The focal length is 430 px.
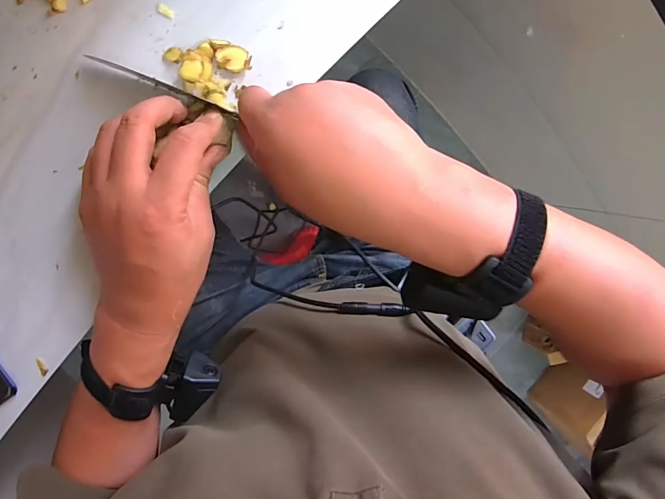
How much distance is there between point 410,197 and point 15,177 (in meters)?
0.289

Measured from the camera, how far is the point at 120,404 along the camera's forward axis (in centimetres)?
27.8

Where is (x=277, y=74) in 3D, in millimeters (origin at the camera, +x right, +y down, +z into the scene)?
(-39, -131, 301)

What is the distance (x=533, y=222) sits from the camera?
0.226 meters

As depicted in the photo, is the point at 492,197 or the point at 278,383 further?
the point at 278,383

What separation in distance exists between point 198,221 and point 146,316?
7.1cm

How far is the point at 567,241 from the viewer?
0.729 feet

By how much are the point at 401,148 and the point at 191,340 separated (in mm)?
384

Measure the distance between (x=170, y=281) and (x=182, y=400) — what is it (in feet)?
0.424

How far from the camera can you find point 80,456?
0.285 metres

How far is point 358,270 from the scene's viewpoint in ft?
1.849

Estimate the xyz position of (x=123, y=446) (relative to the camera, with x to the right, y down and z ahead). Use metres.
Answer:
(-0.163, 0.165, 0.294)

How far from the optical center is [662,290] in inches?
8.33

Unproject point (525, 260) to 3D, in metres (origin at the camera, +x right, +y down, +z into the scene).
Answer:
(0.106, 0.008, 0.220)

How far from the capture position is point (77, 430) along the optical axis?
0.289 metres

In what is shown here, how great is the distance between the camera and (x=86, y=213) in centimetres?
24.0

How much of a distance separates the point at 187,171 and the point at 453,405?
0.219m

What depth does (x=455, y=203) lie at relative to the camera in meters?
0.224

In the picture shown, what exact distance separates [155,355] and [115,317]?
3.8cm
